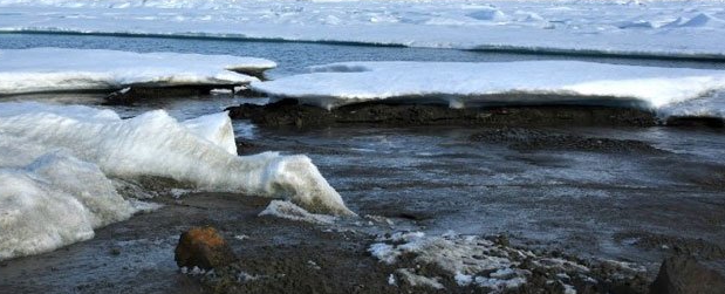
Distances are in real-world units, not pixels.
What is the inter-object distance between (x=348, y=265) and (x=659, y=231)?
262cm

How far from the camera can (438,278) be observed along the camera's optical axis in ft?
16.2

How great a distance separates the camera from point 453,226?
649 centimetres

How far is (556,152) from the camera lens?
10.1 meters

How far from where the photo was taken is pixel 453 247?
537 centimetres

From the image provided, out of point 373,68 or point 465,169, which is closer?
point 465,169

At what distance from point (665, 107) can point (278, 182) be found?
7.63 meters

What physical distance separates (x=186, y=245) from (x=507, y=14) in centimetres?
3447

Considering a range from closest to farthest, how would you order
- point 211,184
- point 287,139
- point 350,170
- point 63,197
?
1. point 63,197
2. point 211,184
3. point 350,170
4. point 287,139

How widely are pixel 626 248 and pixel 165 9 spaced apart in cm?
4301

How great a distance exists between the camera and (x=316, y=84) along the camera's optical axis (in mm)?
12727

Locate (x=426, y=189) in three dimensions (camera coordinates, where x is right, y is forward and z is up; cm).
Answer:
(56, 791, -37)

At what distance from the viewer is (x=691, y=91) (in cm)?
1340

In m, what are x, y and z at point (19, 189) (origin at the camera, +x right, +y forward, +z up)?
(-2.28, 5.81, -0.28)

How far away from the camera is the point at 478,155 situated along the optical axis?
9.88 meters

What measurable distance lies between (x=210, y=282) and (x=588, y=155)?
20.3 ft

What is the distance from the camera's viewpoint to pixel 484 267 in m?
5.09

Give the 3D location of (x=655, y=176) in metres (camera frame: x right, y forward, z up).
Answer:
(2.81, 8.86, -0.28)

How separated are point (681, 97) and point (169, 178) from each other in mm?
8458

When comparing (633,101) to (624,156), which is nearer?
(624,156)

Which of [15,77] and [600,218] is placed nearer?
[600,218]

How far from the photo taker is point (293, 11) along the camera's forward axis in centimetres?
4377

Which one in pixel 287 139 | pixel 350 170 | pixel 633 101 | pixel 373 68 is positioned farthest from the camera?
pixel 373 68
